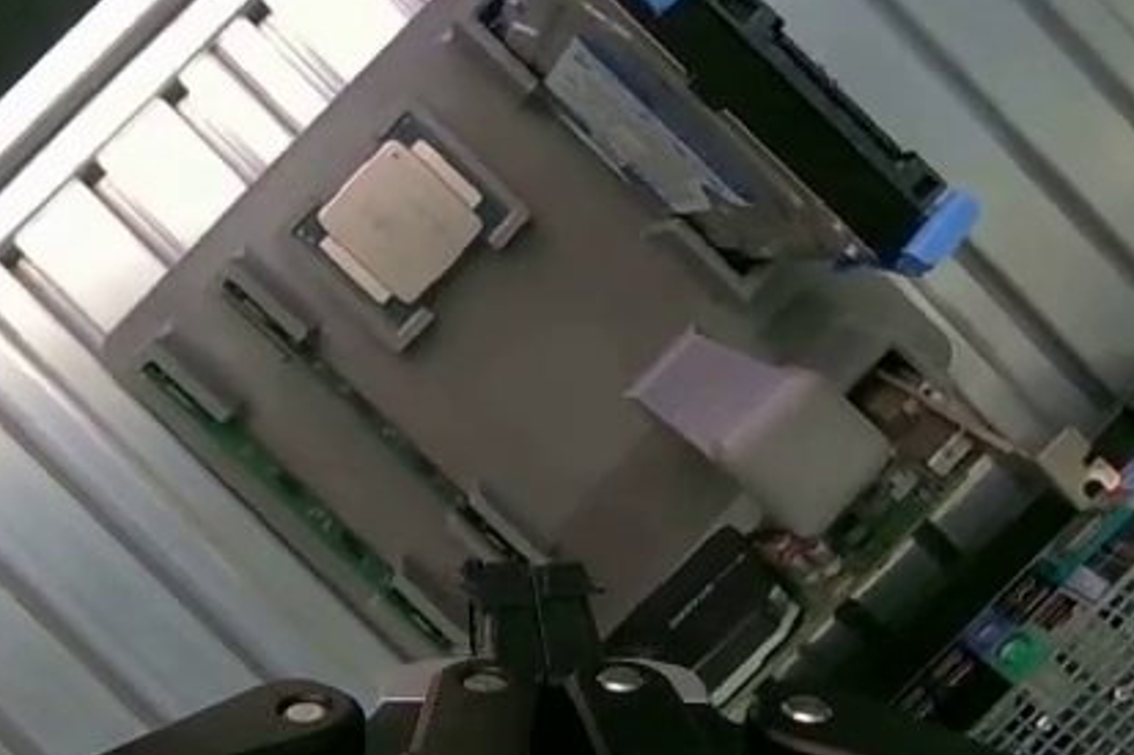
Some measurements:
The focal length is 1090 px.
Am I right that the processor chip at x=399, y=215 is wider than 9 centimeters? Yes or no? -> No
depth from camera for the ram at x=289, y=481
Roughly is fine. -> About 36 centimeters
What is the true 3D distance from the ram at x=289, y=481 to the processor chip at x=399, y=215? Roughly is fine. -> About 10 centimeters
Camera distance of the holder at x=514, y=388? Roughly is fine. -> About 37 centimeters
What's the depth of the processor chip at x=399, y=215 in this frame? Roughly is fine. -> About 35 centimeters
